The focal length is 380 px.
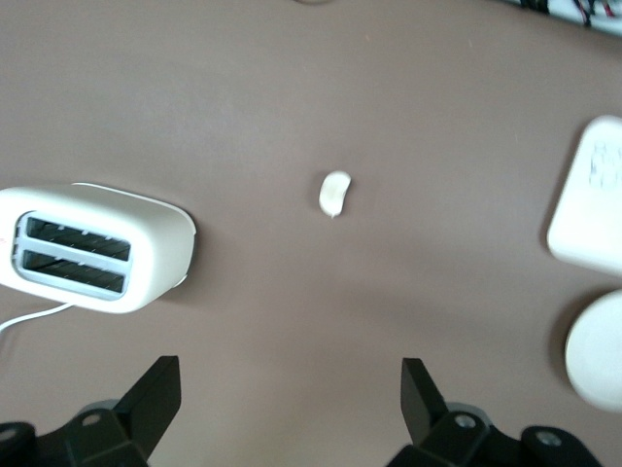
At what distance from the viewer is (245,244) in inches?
24.16

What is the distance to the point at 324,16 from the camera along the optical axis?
1.845 ft

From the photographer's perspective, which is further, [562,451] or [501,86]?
[501,86]

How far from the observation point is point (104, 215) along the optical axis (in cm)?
46.1

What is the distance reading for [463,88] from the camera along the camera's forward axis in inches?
22.59

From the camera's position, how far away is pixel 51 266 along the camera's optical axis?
0.487 meters

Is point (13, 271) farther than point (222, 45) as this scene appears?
No

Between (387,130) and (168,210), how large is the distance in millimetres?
360

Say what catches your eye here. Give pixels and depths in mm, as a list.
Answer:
- bun (333,195): 584 mm

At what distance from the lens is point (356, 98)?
0.578m

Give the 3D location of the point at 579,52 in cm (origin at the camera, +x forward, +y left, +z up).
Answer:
(56.4, -40.1, 28.0)

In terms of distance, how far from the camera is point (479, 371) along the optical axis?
0.638 meters

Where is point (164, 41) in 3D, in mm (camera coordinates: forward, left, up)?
(571, 228, 300)

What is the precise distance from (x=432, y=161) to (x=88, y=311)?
2.038ft

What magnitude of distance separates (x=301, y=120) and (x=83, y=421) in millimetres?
537

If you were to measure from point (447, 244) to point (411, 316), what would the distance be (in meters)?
0.133

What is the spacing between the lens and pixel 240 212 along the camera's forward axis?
0.606 m

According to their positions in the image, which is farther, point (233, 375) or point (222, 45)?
point (233, 375)
